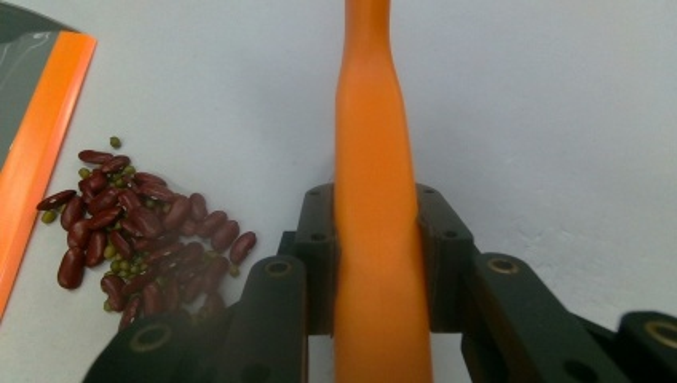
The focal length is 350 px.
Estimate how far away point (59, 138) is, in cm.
17.0
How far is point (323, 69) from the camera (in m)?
0.20
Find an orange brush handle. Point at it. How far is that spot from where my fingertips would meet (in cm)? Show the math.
Where the fingertips would meet: at (365, 211), depth ≈ 11.2 cm
Orange brush handle: at (382, 339), depth ≈ 7.1 cm
Ahead = object depth - fingertip depth = 7.1 - 11.2 = -4.1 cm
Right of the fingertips ≈ 0.0 cm
Down from the fingertips ≈ 2.4 cm
Distance = √(ahead² + right² + down²) = √((-4.1)² + 0.0² + 2.4²) = 4.8 cm
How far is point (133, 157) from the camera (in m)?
0.17
